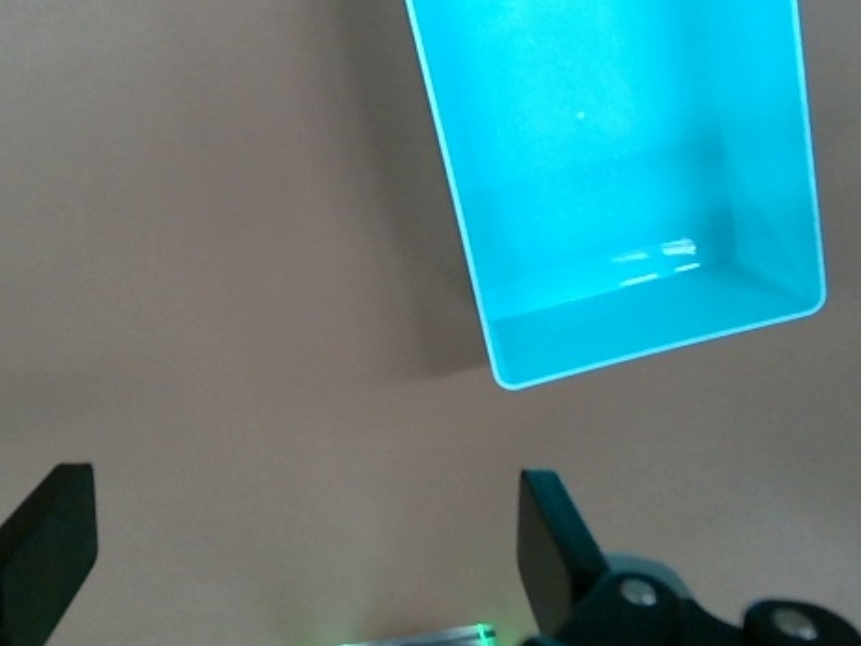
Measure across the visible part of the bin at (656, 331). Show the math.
Physical size ≈ 25.2 cm
Edges: (443, 156), (803, 72)
Apparent size = √((803 - 443)² + (156 - 72)²) = 370 px
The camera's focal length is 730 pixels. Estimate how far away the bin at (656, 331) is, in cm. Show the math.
Distance from the camera = focal length × physical size / apparent size = 730 × 25.2 / 370 = 49.7 cm
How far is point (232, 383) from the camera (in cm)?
61.7
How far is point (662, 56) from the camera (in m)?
0.559
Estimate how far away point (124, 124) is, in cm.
56.3
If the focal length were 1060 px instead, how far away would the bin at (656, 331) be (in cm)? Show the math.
Distance from the camera = focal length × physical size / apparent size = 1060 × 25.2 / 370 = 72.2 cm
